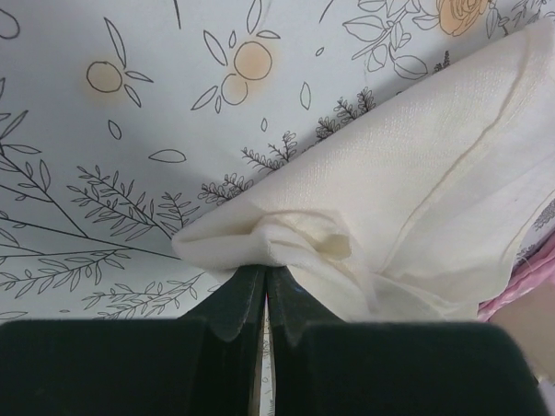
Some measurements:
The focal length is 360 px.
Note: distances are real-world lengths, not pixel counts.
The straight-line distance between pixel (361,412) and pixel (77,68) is ten centimetres.
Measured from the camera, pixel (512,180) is twenty-one centimetres away.
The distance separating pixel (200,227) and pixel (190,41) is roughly six centimetres.
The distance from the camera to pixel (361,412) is three centimetres.
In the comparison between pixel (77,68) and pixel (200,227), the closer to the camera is pixel (77,68).
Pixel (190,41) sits ten centimetres from the camera.
